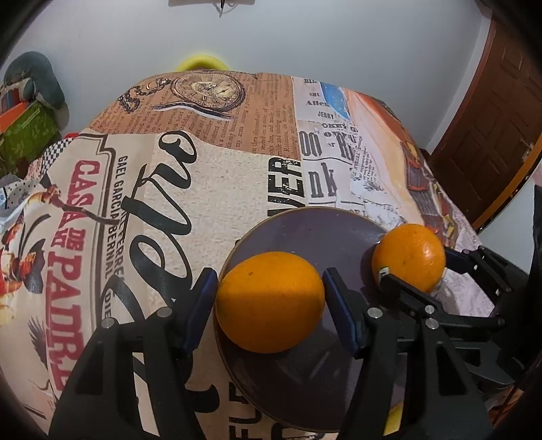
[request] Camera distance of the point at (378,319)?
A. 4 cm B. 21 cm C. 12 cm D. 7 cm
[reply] D
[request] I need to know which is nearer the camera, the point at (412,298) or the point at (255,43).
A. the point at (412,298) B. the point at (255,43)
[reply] A
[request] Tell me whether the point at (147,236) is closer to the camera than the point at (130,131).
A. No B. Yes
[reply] B
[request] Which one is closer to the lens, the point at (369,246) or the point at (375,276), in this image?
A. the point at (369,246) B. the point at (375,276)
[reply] B
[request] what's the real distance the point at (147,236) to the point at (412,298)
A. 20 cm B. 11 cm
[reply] A
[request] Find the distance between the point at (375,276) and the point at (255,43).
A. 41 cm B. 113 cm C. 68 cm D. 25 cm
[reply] B
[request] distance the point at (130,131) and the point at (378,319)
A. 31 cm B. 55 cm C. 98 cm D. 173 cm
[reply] A
